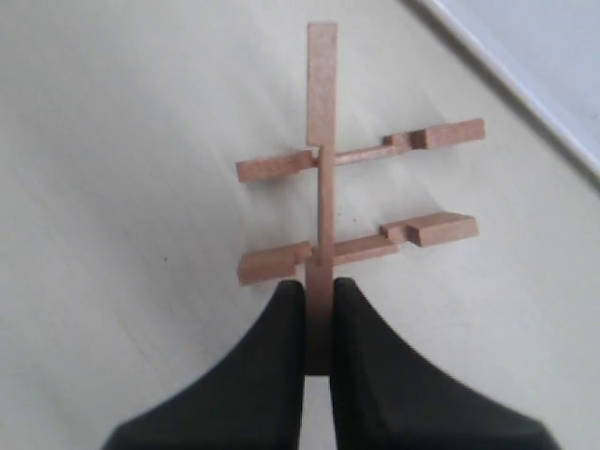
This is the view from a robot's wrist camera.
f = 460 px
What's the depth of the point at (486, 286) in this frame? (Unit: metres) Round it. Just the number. 0.17
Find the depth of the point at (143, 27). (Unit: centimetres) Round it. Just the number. 16
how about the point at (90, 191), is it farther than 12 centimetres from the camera yes
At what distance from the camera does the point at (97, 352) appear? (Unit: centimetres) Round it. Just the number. 17
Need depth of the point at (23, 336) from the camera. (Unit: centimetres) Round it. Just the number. 16
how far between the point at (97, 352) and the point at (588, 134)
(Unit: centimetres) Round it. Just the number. 19
